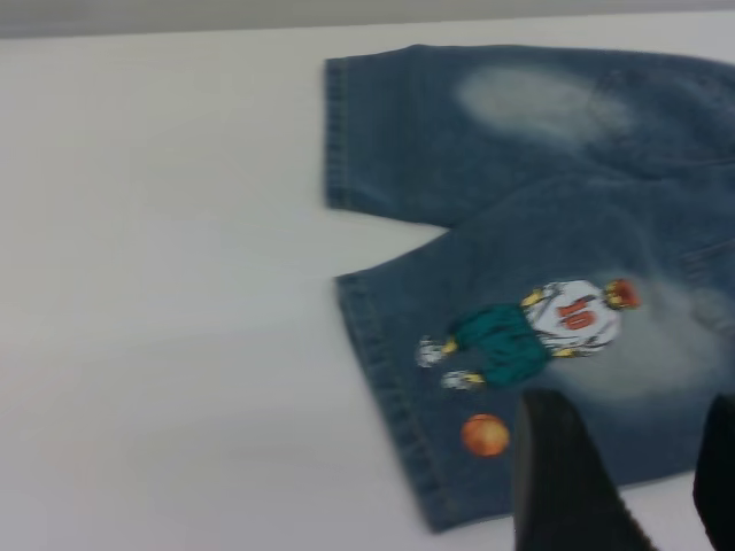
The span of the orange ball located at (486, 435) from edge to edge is 31 millimetres.
